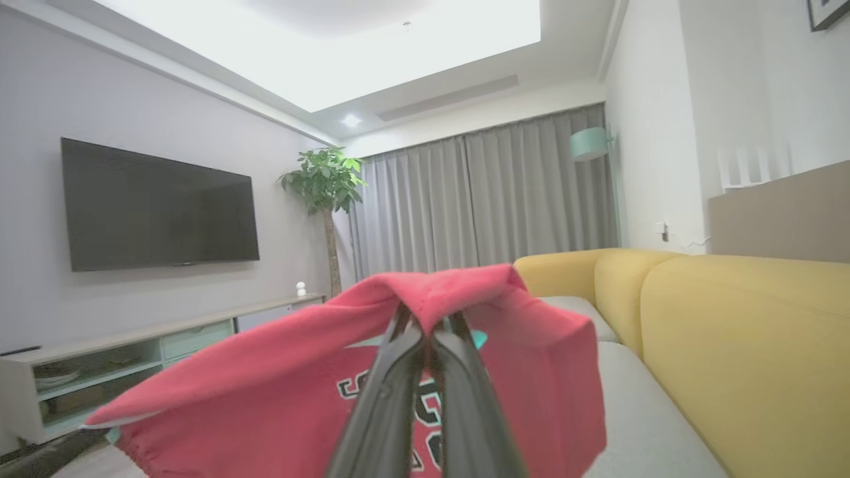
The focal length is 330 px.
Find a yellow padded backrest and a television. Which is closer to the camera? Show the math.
Yellow padded backrest: pixel (745, 316), depth ≈ 56.7 cm
Television: pixel (157, 211), depth ≈ 204.8 cm
Depths: 56.7 < 204.8
Answer: yellow padded backrest
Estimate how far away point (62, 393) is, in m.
1.37
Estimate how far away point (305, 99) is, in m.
3.02
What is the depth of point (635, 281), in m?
1.34
